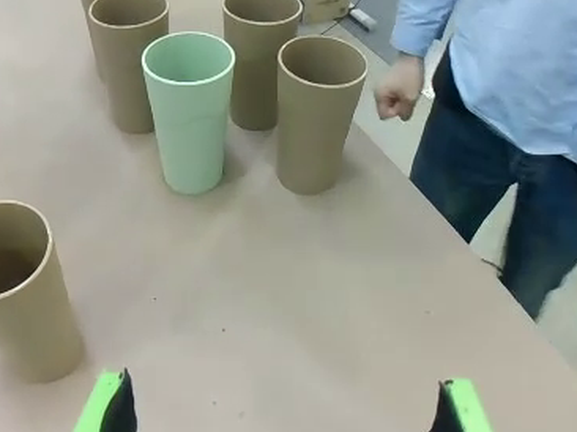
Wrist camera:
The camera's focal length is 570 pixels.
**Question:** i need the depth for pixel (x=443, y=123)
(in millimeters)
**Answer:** Around 823mm.

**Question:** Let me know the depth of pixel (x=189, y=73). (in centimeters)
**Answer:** I'd say 56.6cm.

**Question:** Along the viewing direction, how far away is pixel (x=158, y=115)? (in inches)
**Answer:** That's 21.1in.

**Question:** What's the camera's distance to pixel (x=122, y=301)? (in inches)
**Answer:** The depth is 20.8in.

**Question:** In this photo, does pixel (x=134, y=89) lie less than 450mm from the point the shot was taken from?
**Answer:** no

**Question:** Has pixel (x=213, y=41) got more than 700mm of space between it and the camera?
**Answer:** no

